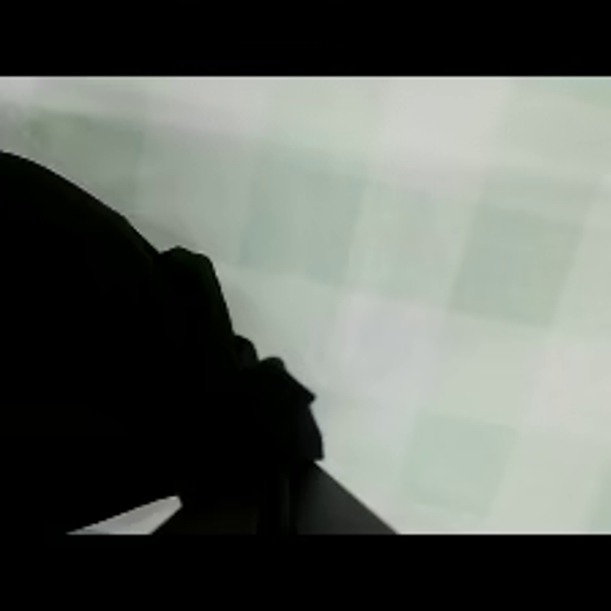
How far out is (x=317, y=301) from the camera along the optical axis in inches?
9.19

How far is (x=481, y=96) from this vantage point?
213 millimetres

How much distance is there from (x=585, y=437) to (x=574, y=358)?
0.034 meters

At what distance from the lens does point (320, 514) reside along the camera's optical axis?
0.463 ft

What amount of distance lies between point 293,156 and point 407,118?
41mm

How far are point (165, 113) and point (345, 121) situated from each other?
0.062 metres

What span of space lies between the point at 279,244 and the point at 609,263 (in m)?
0.120

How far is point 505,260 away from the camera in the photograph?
228 mm

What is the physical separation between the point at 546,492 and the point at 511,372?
0.179 feet

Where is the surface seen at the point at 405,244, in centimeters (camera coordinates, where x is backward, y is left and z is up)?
(-22.7, -5.1, 3.5)

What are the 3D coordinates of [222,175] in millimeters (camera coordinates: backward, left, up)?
(-222, 15, 58)

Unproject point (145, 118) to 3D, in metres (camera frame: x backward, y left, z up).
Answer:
(-0.217, 0.041, 0.077)

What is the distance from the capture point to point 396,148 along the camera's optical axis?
218 mm

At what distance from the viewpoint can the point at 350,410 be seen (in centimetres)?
24.5

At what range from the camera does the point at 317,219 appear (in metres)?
0.225

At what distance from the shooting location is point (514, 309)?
9.17 inches

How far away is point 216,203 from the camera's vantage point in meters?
0.224

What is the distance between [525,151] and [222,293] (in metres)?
0.117
